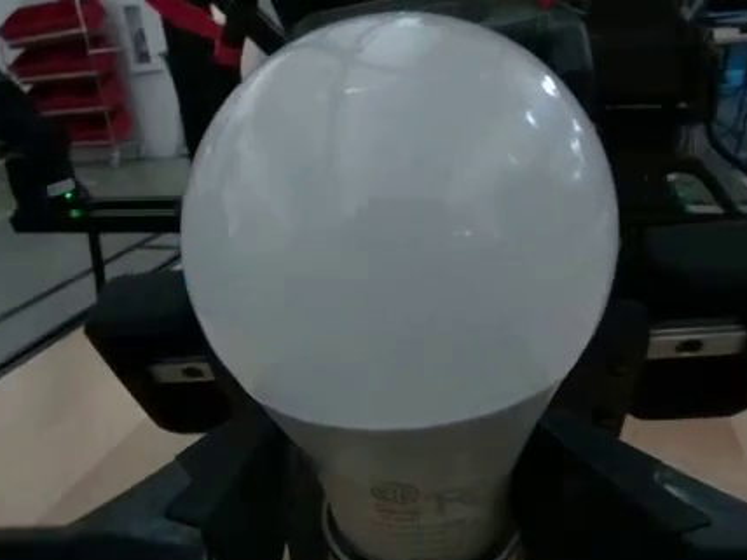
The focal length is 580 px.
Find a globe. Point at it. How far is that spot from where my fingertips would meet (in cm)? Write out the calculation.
Where the fingertips would meet: at (399, 416), depth ≈ 10.9 cm
Globe: at (402, 227), depth ≈ 6.0 cm
Forward = object depth − fingertip depth = 6.0 − 10.9 = -4.9 cm
Right of the fingertips ≈ -0.5 cm
Down from the fingertips ≈ -2.8 cm
Straight-line distance = √(forward² + right² + down²) = √((-4.9)² + (-0.5)² + (-2.8)²) = 5.7 cm
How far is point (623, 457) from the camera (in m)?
0.08
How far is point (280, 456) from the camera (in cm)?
8.9
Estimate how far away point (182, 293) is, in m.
0.16
